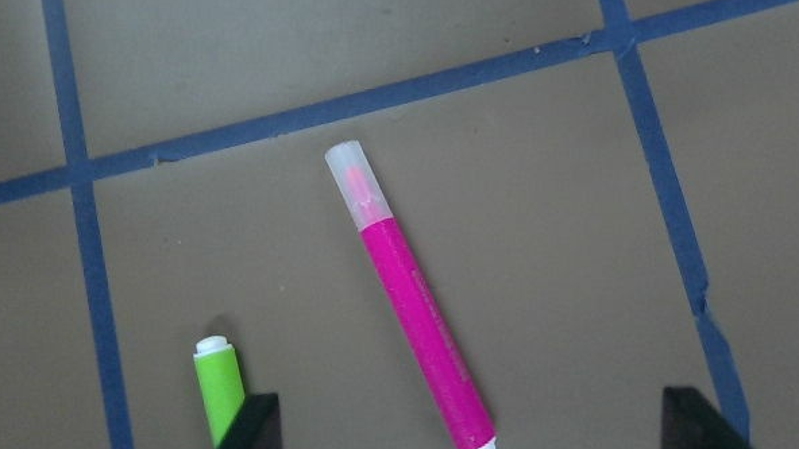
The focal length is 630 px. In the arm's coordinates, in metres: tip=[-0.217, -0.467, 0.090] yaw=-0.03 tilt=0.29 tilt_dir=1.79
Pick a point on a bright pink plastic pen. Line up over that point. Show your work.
Bright pink plastic pen: at (447, 375)
Where the gripper would land: (470, 366)
Gap right in the picture ≈ -0.009 m
Gap up in the picture ≈ -0.002 m
Picture right, in the arm's axes = (cos(yaw), sin(yaw)) = (cos(-0.03), sin(-0.03)) = (1.000, -0.030)
Picture up, in the arm's axes = (-sin(yaw), cos(yaw)) = (0.030, 1.000)
Move = gap right * picture right + gap up * picture up = -0.009 * (1.000, -0.030) + (-0.002) * (0.030, 1.000) = (-0.009, -0.002) m
Target = tip + move = (-0.217, -0.467) + (-0.009, -0.002) = (-0.226, -0.469) m
Length of the move = sqrt((-0.009)^2 + (-0.002)^2) = 0.009 m
Lined up before moving (within 0.02 m)? 0.009 < 0.02, so yes
